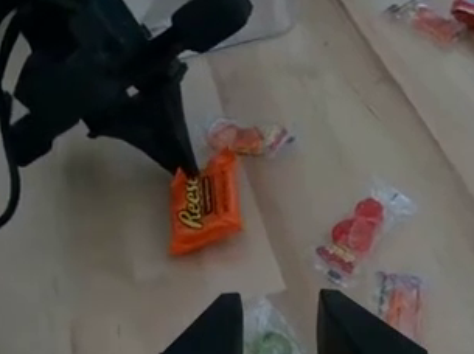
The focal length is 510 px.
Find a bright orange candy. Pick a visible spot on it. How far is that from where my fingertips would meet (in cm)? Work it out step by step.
Where the fingertips would meet: pixel (268, 308), depth ≈ 10.9 cm
Bright orange candy: pixel (207, 221), depth ≈ 33.2 cm
Forward = object depth - fingertip depth = 33.2 - 10.9 = 22.3 cm
Right of the fingertips ≈ -1.8 cm
Down from the fingertips ≈ -1.9 cm
Total distance = √(forward² + right² + down²) = √(22.3² + (-1.8)² + (-1.9)²) = 22.5 cm
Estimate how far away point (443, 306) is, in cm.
29.7
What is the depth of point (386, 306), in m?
0.30
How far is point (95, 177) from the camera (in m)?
0.39
